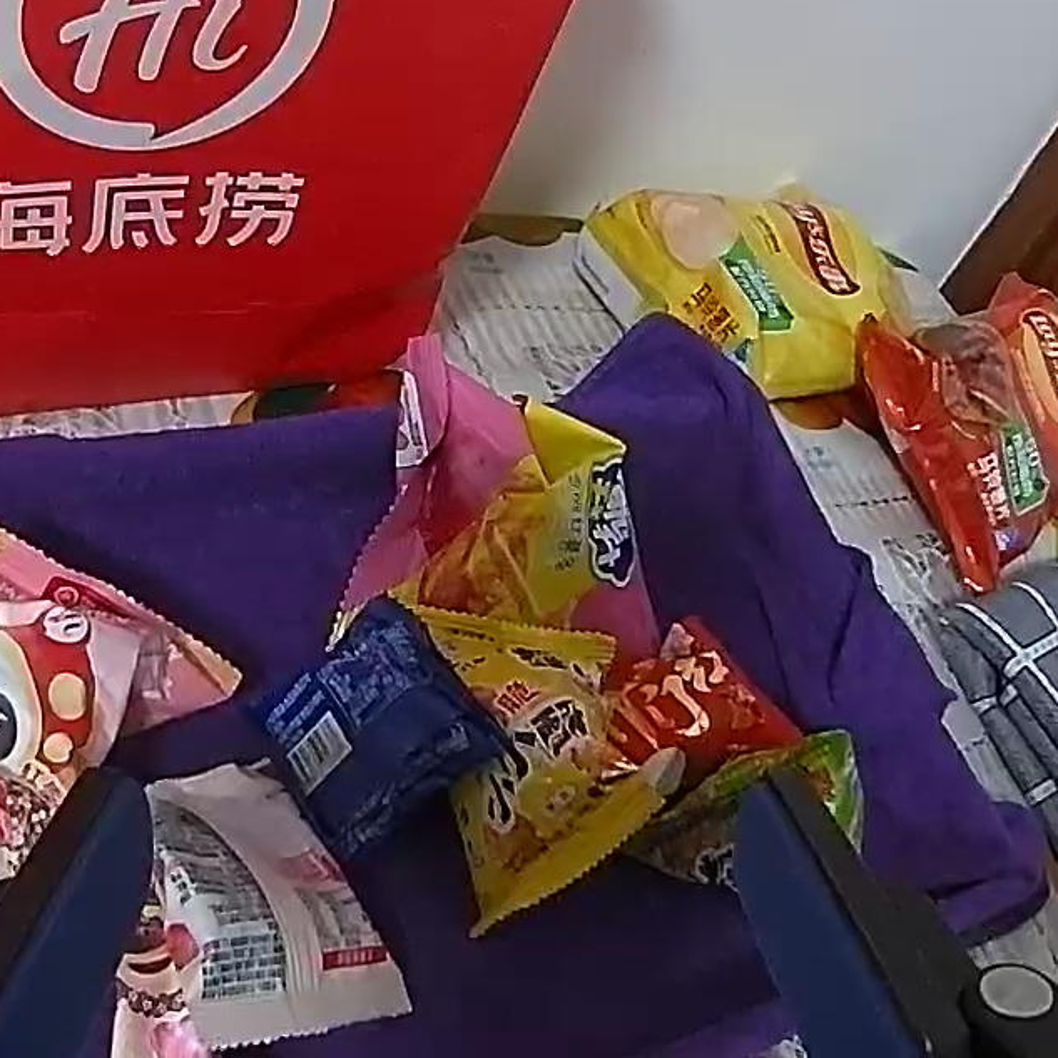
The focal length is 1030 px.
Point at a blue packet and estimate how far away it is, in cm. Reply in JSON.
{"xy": [381, 721], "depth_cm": 25.0}
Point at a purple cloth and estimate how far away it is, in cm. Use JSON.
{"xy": [549, 1030], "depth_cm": 24.6}
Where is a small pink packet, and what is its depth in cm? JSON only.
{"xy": [2, 570], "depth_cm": 23.8}
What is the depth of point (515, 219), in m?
0.47
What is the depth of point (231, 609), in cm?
29.4
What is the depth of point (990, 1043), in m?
0.07
